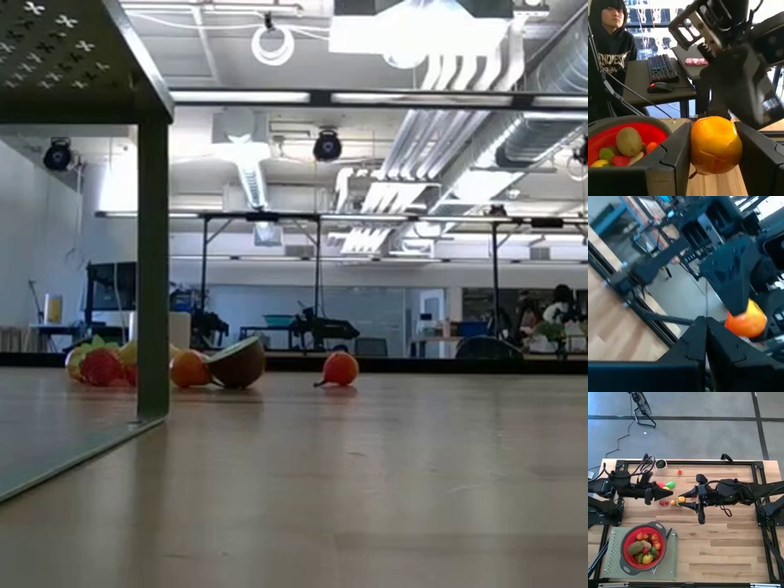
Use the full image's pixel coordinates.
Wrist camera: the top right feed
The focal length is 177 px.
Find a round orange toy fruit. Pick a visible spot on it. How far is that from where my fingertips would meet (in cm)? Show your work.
Where the fingertips would meet: pixel (714, 128), depth: about 10.9 cm
Round orange toy fruit: pixel (716, 144), depth: about 8.2 cm
Ahead = object depth - fingertip depth = 8.2 - 10.9 = -2.7 cm
Right of the fingertips: about -0.2 cm
Down from the fingertips: about 0.3 cm
Straight-line distance = sqrt(ahead^2 + right^2 + down^2) = sqrt((-2.7)^2 + (-0.2)^2 + 0.3^2) = 2.7 cm
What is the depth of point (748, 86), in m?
0.157
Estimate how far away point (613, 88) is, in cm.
55.7
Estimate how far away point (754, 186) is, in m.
0.076
